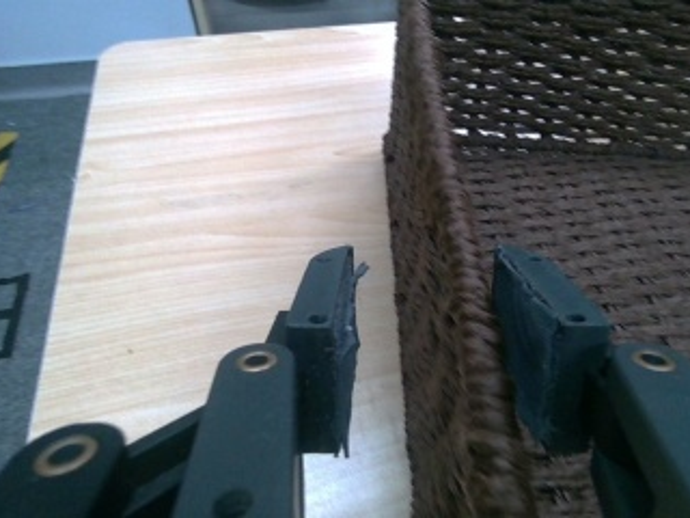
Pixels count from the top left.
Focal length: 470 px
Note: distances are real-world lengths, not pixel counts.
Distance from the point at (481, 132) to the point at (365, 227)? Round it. 9 cm
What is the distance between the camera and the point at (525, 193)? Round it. 26 cm
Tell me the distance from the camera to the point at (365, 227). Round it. 27 cm
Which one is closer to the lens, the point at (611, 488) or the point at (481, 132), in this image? the point at (611, 488)
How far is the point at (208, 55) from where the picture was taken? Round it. 40 cm
